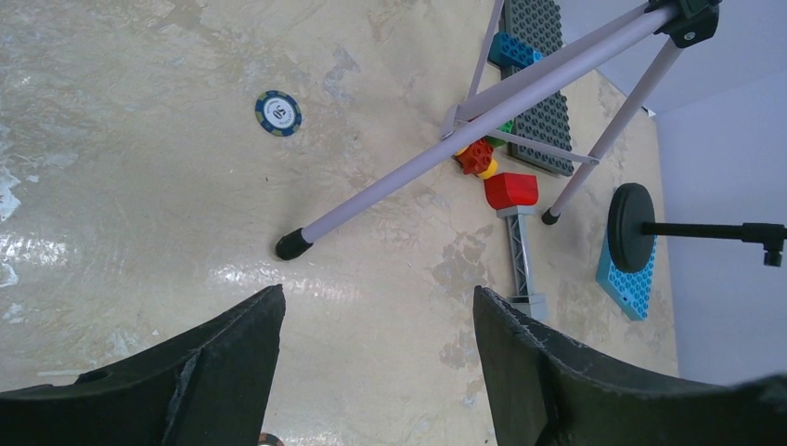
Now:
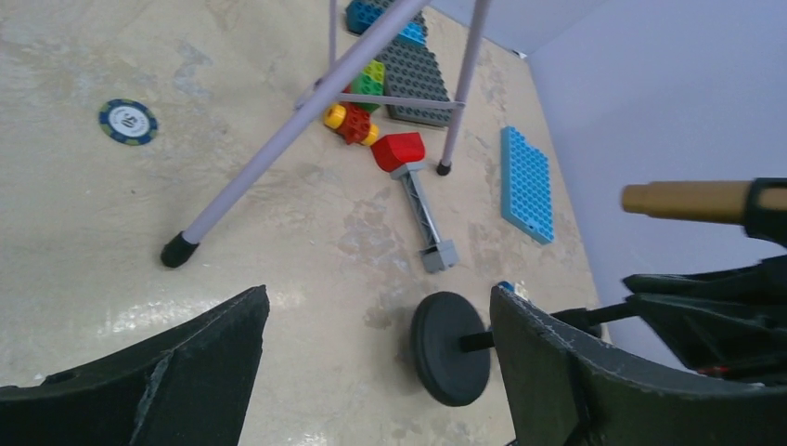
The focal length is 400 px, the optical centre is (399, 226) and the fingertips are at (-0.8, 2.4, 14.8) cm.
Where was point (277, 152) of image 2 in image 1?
[414, 175]
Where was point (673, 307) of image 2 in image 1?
out of view
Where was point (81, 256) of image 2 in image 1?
[212, 230]
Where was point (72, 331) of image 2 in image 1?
[190, 297]
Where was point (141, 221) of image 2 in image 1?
[267, 208]
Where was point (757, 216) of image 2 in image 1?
out of view
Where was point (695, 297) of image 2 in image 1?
out of view
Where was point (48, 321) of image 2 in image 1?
[174, 283]
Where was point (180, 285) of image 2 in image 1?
[285, 278]
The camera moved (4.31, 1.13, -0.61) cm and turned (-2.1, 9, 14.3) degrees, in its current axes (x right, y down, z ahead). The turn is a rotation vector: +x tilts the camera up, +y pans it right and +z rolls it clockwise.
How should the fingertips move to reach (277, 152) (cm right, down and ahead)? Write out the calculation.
Match in image 1: (414, 175)
Lens distortion: small
Without the rotation = (414, 175) rotated by (2.1, -9, -14.3) degrees = (336, 165)
Disparity in x = 336 - 277 = 59 px
Pixels from centre = 336 - 399 = -63 px
Depth = (focal length × move right - pixels from centre × move ahead) / disparity = (400 × 4.31 - (-63) × (-0.61)) / 59 = (1724 - 38.43) / 59 = 1685.57 / 59 = 28.6 cm
Right of the camera = (x - centre x) × depth / focal length = (277 - 399) × 28.6 / 400 = -8.7 cm
Down from the camera = (y - centre y) × depth / focal length = (152 - 226) × 28.6 / 400 = -5.3 cm
Offset = (right, down, depth) - fingertips = (-8.7, -5.3, 28.6) - (-0.8, 2.4, 14.8) = (-7.9, -7.7, 13.8) cm
Would the fingertips close on that exact spot? no
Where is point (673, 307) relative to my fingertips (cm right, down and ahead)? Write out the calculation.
Match in image 1: out of view, so can't triangulate
Depth ≈ 27.7 cm
Right of the camera ≈ 19.2 cm
Down from the camera ≈ 5.6 cm
Offset = (right, down, depth) - fingertips = (19.2, 5.6, 27.7) - (-0.8, 2.4, 14.8) = (20.0, 3.2, 12.9) cm
Would the fingertips close on that exact spot? no
